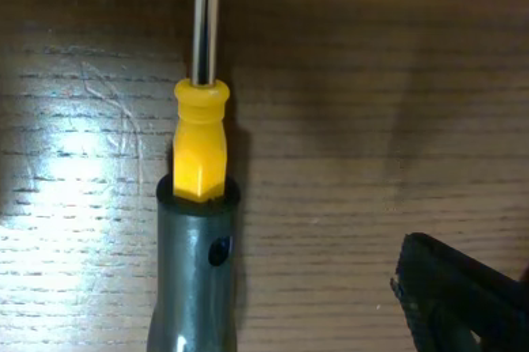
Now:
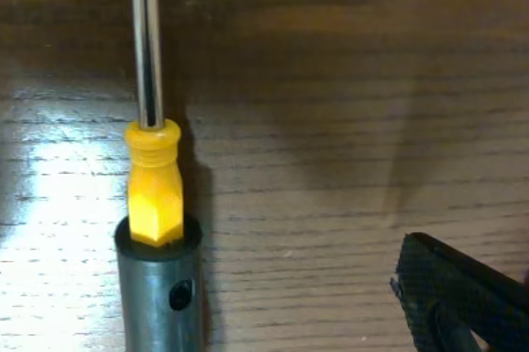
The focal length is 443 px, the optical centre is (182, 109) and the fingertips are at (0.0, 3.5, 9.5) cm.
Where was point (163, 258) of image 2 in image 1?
[205, 214]
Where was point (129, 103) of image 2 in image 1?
[177, 64]
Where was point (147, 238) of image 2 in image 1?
[191, 193]
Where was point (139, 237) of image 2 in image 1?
[182, 192]
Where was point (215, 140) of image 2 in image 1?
[256, 104]
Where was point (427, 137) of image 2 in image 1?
[457, 111]
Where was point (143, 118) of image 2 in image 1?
[195, 76]
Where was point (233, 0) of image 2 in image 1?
out of view
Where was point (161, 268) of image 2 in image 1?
[202, 223]
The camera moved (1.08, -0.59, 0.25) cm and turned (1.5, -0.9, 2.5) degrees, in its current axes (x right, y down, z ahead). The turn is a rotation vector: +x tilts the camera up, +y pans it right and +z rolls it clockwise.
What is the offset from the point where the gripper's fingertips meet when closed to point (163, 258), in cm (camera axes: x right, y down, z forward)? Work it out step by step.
In image 1: (205, 214)
Lens distortion: small
Without the rotation = (205, 214) rotated by (-1.5, 0.9, -2.5) degrees = (217, 225)
Shift in x = 217 − 163 = 54 px
Pixels from centre = 217 − 182 = 35 px
Depth = (focal length × move right − pixels from centre × move ahead) / shift = (443 × 1.08 − 35 × 0.25) / 54 = (478.44 − 8.75) / 54 = 469.69 / 54 = 8.7 cm
Right of the camera = (x − centre x) × depth / focal length = (163 − 182) × 8.7 / 443 = -0.4 cm
Down from the camera = (y − centre y) × depth / focal length = (258 − 109) × 8.7 / 443 = 2.9 cm
From the fingertips = (right, down, depth) − fingertips = (-0.4, 2.9, 8.7) − (0.0, 3.5, 9.5) = (-0.4, -0.6, -0.8) cm
Would the fingertips close on that exact spot? yes
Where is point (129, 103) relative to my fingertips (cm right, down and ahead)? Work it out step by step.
In image 1: (177, 64)
Lens distortion: small
Without the rotation = (177, 64) rotated by (-1.5, 0.9, -2.5) degrees = (182, 76)
Shift in x = 182 − 129 = 53 px
Pixels from centre = 182 − 182 = 0 px
Depth = (focal length × move right − pixels from centre × move ahead) / shift = (443 × 1.08 − 0 × 0.25) / 53 = (478.44 − 0) / 53 = 478.44 / 53 = 9.0 cm
Right of the camera = (x − centre x) × depth / focal length = (129 − 182) × 9.0 / 443 = -1.1 cm
Down from the camera = (y − centre y) × depth / focal length = (103 − 109) × 9.0 / 443 = -0.1 cm
From the fingertips = (right, down, depth) − fingertips = (-1.1, -0.1, 9.0) − (0.0, 3.5, 9.5) = (-1.1, -3.6, -0.5) cm
Would the fingertips close on that exact spot? no
